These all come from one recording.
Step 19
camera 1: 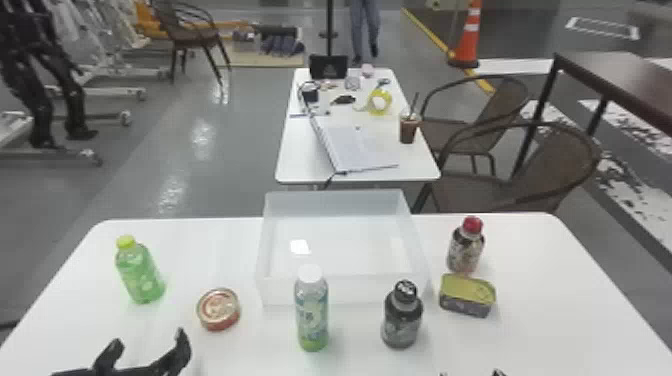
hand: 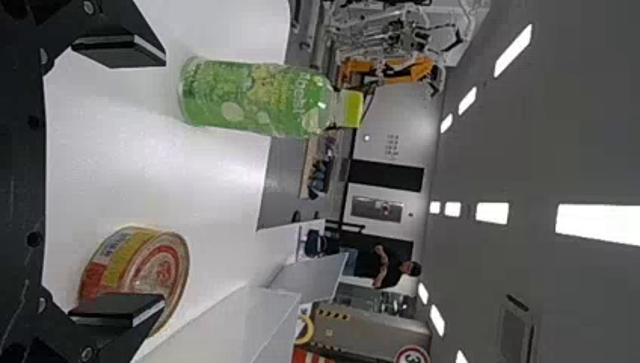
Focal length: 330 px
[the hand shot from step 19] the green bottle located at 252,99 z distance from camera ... 0.27 m
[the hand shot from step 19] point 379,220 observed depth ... 10.43 m
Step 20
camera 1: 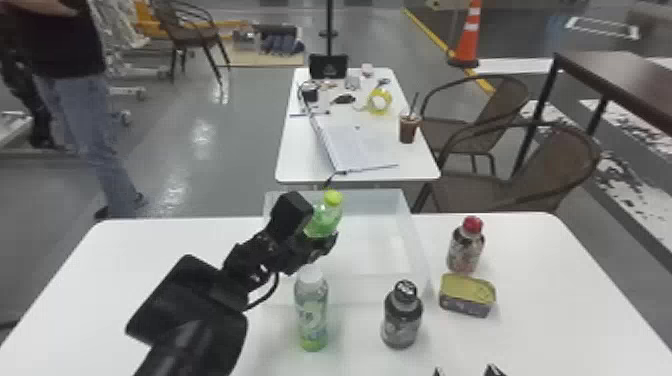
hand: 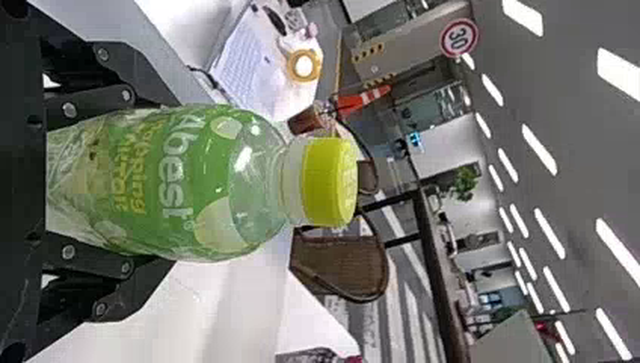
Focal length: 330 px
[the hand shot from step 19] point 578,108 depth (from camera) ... 3.05 m
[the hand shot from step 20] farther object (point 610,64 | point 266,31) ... point 610,64
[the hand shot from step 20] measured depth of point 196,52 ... 0.71 m
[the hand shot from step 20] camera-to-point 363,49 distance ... 7.56 m
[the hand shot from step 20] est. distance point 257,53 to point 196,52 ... 0.28 m
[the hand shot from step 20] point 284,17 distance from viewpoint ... 1.35 m
